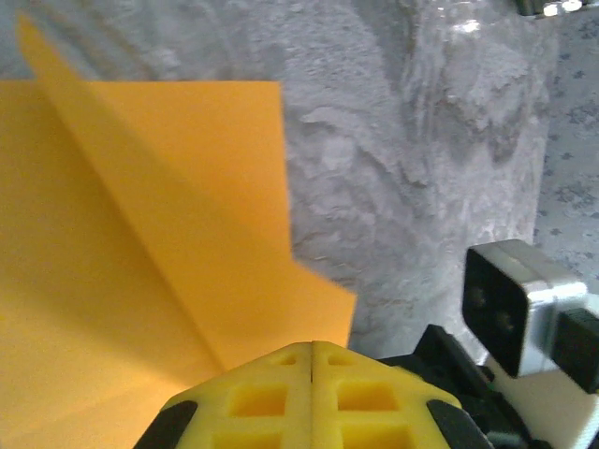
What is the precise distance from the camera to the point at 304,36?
0.452 ft

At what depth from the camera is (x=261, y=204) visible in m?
0.133

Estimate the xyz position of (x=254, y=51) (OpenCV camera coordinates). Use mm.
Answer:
(-17, -58, 122)

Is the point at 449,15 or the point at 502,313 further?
the point at 449,15

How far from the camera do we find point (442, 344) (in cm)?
18.5

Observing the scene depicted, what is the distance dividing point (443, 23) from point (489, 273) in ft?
0.520

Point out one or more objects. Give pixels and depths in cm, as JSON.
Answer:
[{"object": "folded sheet", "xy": [140, 235], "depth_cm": 10.2}]

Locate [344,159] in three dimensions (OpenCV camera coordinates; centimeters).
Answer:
(1.9, -3.0, 16.7)

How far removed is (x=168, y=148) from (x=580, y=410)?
6.71 inches

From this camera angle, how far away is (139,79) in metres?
0.097

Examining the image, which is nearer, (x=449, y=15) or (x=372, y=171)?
(x=372, y=171)

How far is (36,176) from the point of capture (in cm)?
8.3

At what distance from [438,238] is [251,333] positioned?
0.171 m

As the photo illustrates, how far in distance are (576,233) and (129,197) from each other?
0.642 m

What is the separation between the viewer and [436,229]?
10.02 inches

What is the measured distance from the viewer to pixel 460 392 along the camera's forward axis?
0.531ft

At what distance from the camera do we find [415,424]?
0.186ft

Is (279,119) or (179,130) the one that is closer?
(179,130)
